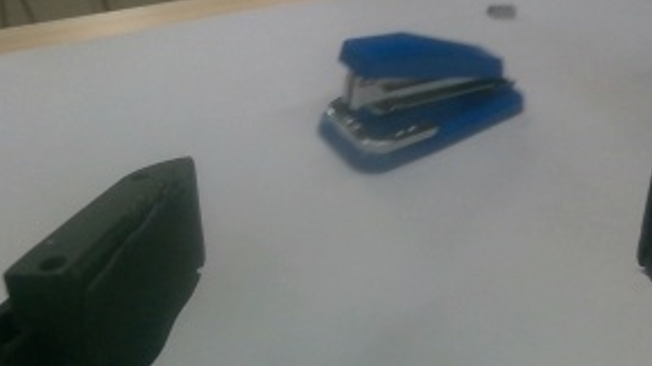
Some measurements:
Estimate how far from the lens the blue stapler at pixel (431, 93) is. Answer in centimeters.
28.3 cm.
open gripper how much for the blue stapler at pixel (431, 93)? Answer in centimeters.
6.9 cm.
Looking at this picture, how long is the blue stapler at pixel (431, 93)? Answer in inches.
4.4 in.
